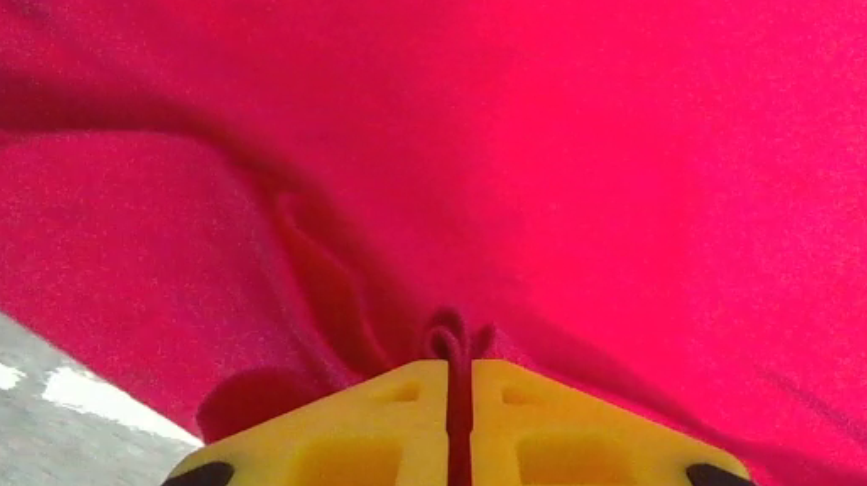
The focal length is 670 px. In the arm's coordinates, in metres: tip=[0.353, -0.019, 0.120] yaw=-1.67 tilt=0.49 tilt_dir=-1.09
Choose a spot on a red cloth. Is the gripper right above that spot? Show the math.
Red cloth: pixel (303, 48)
Spot straight below the gripper: (309, 215)
Gap right in the picture ≈ 0.002 m
Gap up in the picture ≈ 0.045 m
Picture right, in the arm's axes = (cos(yaw), sin(yaw)) = (cos(-1.67), sin(-1.67)) = (-0.099, -0.995)
Picture up, in the arm's axes = (-sin(yaw), cos(yaw)) = (0.995, -0.099)
Move = gap right × picture right + gap up × picture up = 0.002 × (-0.099, -0.995) + 0.045 × (0.995, -0.099) = (0.045, -0.006) m
New position = tip + move = (0.353, -0.019) + (0.045, -0.006) = (0.398, -0.025) m
Length of the move = √(0.045² + (-0.006)²) = 0.045 m
Lined up (within 0.02 m)? 0.045 ≥ 0.02, so no
